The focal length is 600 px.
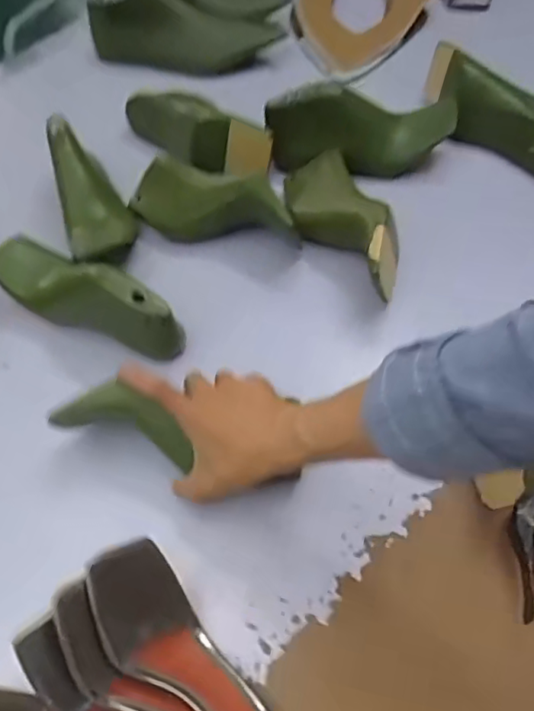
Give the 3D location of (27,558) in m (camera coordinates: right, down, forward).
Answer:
(-0.255, 0.217, 0.621)

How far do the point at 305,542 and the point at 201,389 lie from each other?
0.155 meters

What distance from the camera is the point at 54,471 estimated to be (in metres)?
0.625

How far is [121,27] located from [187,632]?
0.814m

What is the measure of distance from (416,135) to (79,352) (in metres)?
0.449

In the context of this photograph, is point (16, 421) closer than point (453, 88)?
Yes

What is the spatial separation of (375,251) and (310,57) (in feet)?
1.439

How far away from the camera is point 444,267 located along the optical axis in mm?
716

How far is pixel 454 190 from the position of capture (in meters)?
0.721

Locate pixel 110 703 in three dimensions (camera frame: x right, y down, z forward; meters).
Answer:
(-0.108, 0.240, 0.387)

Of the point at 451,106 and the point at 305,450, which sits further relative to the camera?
the point at 451,106

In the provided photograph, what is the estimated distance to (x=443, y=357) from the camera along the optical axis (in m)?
0.320

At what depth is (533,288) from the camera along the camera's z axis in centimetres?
72.2

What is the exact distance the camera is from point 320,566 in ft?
1.540

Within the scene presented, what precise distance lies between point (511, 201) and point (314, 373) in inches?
11.67

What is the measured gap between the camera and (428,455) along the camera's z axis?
331 millimetres

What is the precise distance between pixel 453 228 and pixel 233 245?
0.843 ft

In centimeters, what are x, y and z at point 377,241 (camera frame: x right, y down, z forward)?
(10.2, -10.3, 57.4)

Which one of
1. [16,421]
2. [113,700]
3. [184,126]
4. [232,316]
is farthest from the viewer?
[184,126]

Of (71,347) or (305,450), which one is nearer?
(305,450)

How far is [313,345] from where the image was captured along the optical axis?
2.255 feet

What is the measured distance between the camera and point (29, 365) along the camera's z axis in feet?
2.010

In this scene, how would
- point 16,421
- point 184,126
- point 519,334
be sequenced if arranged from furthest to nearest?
point 184,126
point 16,421
point 519,334
